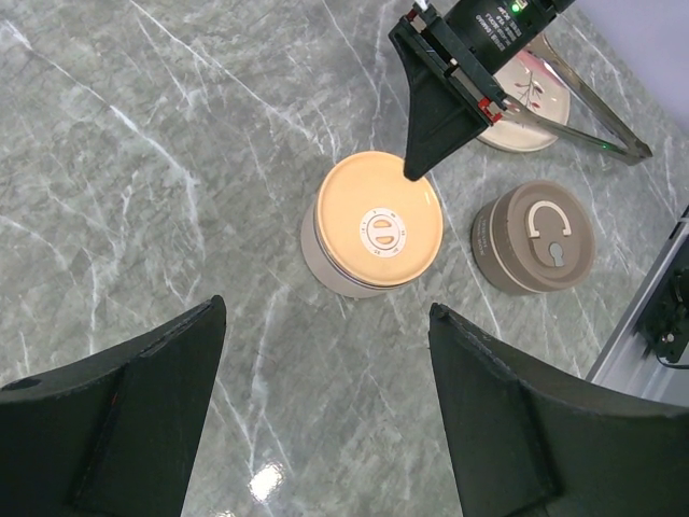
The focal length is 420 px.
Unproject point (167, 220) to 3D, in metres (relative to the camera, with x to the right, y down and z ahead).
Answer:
(-0.155, -0.036, 0.370)

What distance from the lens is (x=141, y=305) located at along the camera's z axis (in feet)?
1.142

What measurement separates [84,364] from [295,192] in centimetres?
33.9

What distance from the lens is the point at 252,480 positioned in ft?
1.133

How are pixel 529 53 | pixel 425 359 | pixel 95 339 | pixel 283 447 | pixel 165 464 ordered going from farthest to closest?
pixel 529 53 > pixel 425 359 > pixel 283 447 > pixel 95 339 > pixel 165 464

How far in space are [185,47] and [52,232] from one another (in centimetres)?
21.6

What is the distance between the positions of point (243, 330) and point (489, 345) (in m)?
0.297

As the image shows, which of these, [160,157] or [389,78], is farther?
[389,78]

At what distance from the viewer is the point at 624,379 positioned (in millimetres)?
499

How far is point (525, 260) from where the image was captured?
413mm

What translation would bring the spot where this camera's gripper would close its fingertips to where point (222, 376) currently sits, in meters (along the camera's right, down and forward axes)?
(-0.096, 0.080, 0.207)

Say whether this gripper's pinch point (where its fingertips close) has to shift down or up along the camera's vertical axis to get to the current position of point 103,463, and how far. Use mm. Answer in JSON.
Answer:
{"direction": "down", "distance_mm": 19}

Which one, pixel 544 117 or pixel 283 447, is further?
pixel 544 117

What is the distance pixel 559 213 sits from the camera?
0.438 metres

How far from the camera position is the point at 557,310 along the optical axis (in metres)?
0.489

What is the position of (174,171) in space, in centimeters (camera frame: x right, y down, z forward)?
(-15.3, -8.1, 38.1)

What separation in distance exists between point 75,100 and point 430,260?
0.341 metres

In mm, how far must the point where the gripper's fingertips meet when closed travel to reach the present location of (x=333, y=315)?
253

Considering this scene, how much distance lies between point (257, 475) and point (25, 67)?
40.1cm

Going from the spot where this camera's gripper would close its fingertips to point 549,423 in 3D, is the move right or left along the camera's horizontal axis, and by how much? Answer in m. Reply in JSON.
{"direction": "right", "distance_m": 0.037}

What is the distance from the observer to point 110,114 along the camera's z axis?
0.374 metres

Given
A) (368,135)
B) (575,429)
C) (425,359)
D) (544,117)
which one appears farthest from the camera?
(544,117)

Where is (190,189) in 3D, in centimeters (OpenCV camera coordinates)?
(-13.9, -6.6, 38.3)

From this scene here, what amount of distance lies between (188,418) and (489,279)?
0.396 meters

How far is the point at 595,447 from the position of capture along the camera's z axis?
0.051 metres

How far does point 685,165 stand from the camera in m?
0.634
